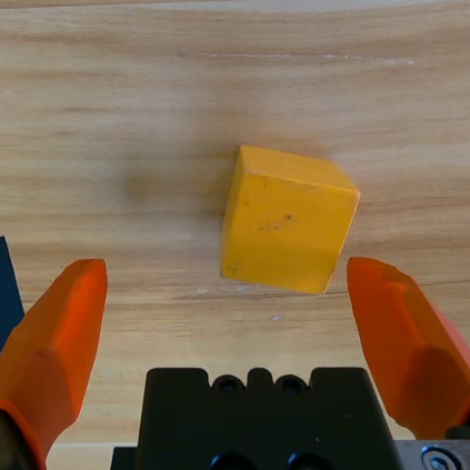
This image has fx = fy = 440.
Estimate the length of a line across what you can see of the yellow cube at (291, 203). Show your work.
Real size ≈ 5.0 cm
Edges: (276, 287), (301, 156)
Apparent size = sqrt((301 - 276)^2 + (287 - 156)^2) = 133 px
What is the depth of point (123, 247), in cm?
19.3
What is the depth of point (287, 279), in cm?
15.5
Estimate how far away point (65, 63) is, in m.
0.160
